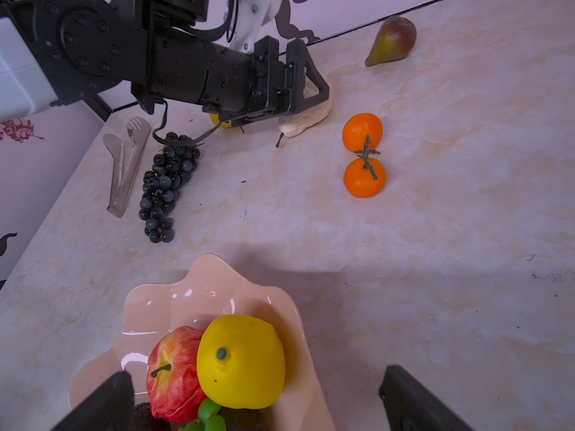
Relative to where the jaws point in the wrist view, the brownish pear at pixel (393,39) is 13.5 centimetres up.
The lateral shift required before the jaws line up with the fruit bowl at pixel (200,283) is 5.6 centimetres left.
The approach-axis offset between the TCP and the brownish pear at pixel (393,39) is 35.6 centimetres.
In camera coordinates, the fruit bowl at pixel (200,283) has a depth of 28.0 centimetres.
